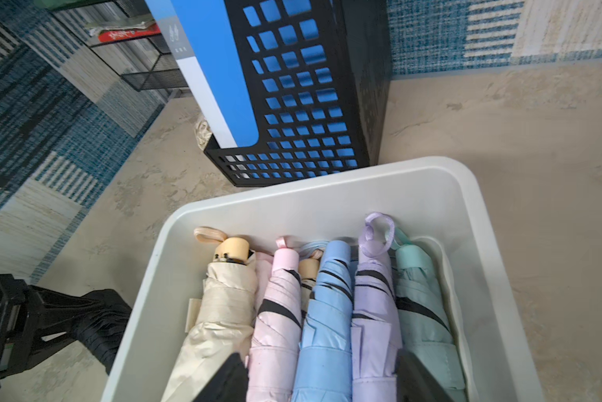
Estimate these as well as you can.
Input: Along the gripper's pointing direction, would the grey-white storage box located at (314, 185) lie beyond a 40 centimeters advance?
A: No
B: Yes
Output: A
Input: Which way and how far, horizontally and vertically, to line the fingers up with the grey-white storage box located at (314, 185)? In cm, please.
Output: Left 0.7 centimeters, up 0.7 centimeters
